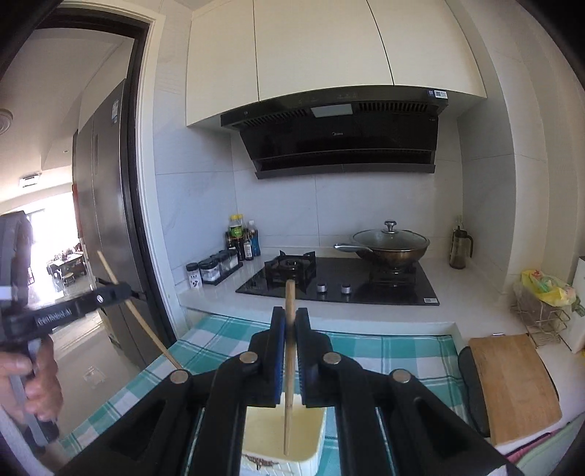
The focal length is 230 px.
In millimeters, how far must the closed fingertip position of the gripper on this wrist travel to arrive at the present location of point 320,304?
614

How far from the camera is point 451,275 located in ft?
2.56

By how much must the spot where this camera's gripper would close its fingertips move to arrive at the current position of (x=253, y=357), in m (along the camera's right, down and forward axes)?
(-0.014, 0.003, -0.052)

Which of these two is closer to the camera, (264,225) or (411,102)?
(411,102)

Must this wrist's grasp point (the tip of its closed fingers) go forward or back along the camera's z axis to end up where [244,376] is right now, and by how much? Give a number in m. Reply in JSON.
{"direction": "back", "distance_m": 0.060}

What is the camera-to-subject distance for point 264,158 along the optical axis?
1.01 meters

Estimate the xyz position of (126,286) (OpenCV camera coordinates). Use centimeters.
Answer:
(-16.6, 3.4, 18.5)

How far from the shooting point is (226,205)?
1192mm

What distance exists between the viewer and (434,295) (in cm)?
65.5

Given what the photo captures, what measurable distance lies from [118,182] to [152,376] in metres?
0.79

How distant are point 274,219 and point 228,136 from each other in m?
0.57

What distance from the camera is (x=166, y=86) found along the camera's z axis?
2.171 feet

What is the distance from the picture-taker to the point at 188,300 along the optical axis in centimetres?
84.6

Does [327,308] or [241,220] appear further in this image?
[241,220]

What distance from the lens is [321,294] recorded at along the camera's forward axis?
781 millimetres

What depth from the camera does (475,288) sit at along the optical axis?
0.64 metres

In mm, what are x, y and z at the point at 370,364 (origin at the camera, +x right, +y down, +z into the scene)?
(213, 287, 505)

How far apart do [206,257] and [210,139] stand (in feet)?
2.00

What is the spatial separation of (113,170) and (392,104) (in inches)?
46.45

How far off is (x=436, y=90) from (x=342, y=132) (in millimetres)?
444

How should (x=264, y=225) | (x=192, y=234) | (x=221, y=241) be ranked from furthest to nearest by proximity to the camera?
(x=264, y=225), (x=221, y=241), (x=192, y=234)

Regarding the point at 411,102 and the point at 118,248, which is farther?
the point at 118,248

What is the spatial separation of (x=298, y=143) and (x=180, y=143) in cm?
52.5

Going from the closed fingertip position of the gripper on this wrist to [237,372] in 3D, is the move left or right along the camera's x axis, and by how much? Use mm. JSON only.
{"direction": "left", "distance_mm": 19}

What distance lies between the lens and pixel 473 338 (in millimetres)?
399

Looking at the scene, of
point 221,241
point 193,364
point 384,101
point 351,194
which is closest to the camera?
point 193,364

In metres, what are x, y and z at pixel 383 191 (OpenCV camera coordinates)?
(0.463, -0.300, 1.004)
